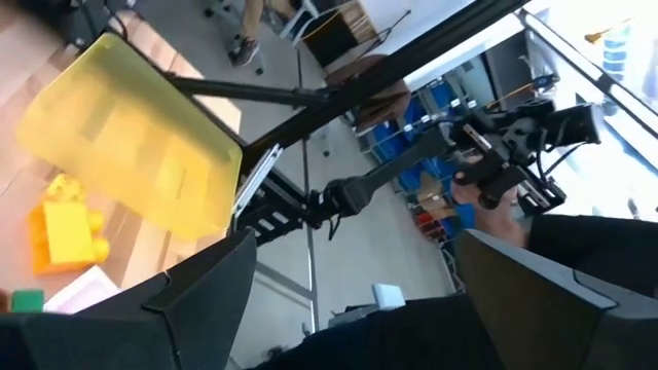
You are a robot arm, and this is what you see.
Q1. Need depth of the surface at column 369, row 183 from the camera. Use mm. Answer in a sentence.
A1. The range from the camera to the surface at column 369, row 183 is 771 mm.

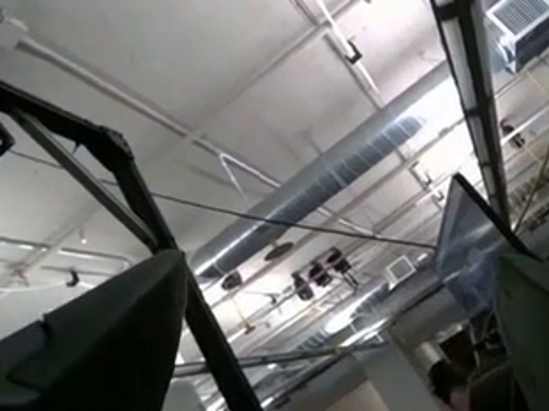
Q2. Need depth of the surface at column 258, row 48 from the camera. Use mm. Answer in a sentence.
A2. The range from the camera to the surface at column 258, row 48 is 2987 mm.

